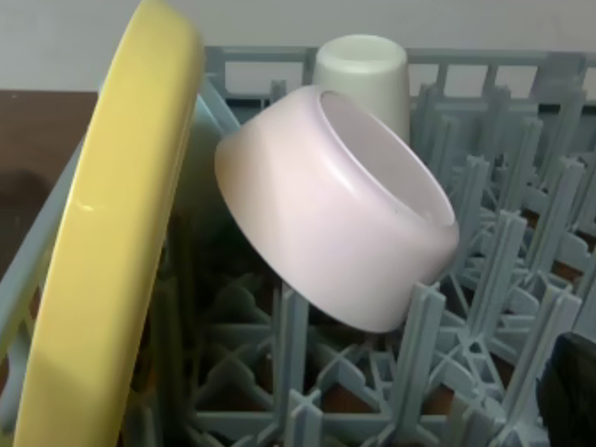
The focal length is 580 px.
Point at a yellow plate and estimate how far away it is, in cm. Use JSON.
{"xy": [117, 208], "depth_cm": 13.0}
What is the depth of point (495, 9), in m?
0.56
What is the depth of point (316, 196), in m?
0.22
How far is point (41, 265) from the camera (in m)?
0.23
